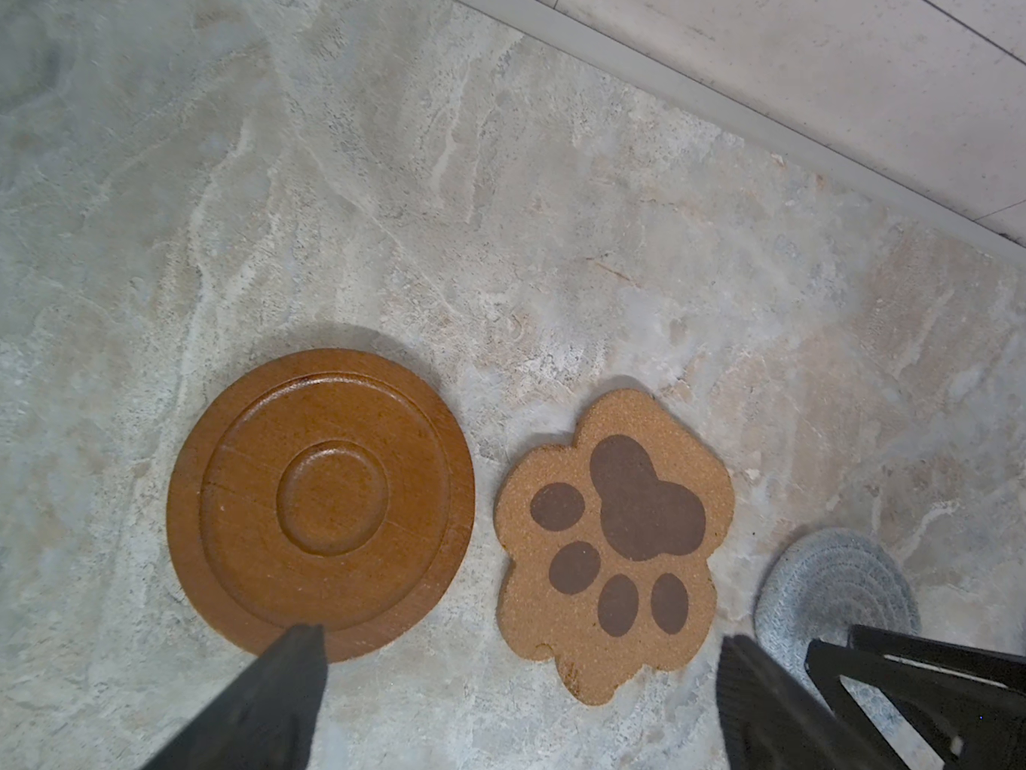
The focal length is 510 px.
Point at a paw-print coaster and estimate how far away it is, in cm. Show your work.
Pixel: (614, 510)
Endpoints: (517, 653), (709, 451)
Apparent size = sqrt((709 - 517)**2 + (653 - 451)**2) = 279 px
Physical size ~ 12.3 cm
Depth = focal length * physical size / apparent size = 510 * 12.3 / 279 = 22.5 cm
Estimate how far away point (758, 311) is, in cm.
27.5
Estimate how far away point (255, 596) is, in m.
0.185
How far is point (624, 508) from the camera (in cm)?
23.3
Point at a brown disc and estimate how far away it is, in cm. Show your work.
Pixel: (323, 483)
Endpoints: (169, 488), (472, 518)
Apparent size = sqrt((472 - 169)**2 + (518 - 488)**2) = 304 px
Physical size ~ 11.0 cm
Depth = focal length * physical size / apparent size = 510 * 11.0 / 304 = 18.5 cm
